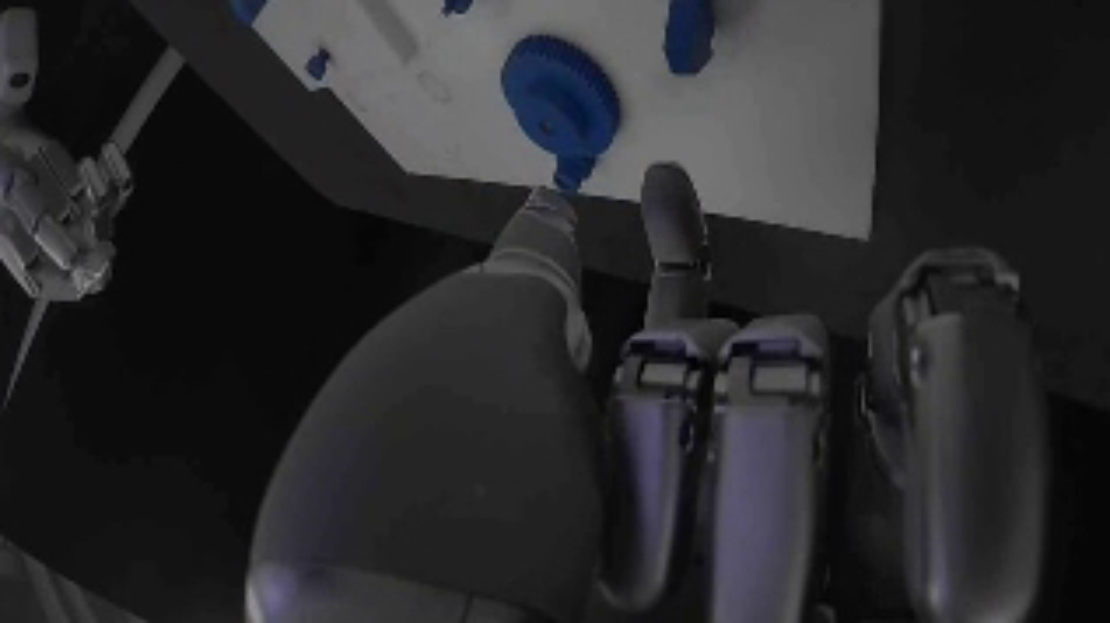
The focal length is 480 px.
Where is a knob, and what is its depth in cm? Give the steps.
Location: (558, 96)
Edges: (526, 131), (607, 75)
Apparent span = sqrt((607 - 526)^2 + (131 - 75)^2) = 98 px
Actual span: about 4.6 cm
Depth = focal length * actual span / apparent span = 480 * 4.6 / 98 = 22.5 cm
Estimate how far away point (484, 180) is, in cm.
35.6
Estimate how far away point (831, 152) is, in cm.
17.4
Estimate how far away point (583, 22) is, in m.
0.188
